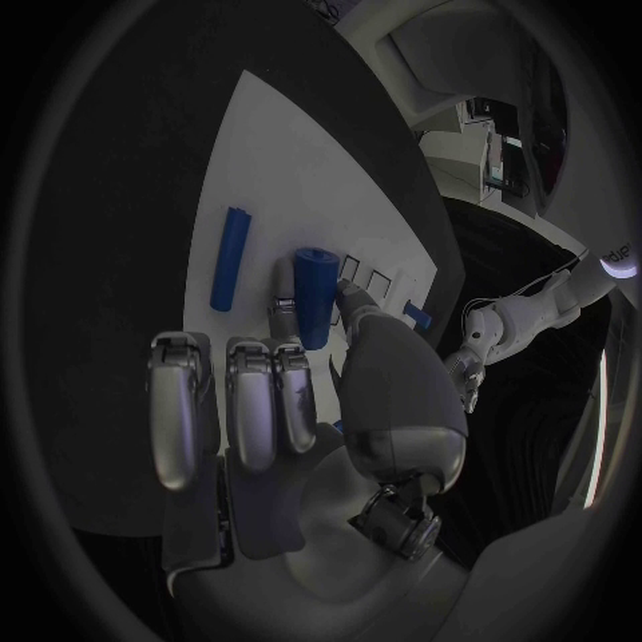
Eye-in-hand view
Depth of the blue cylinder at (316, 296) from the viewer?
Approx. 0.118 m

What is the Euclidean distance between the point at (364, 280) and the blue cylinder at (316, 296)?
Approx. 0.092 m

Does the point at (353, 225) sit beyond the 0.32 m mark from the camera? True or false?
False

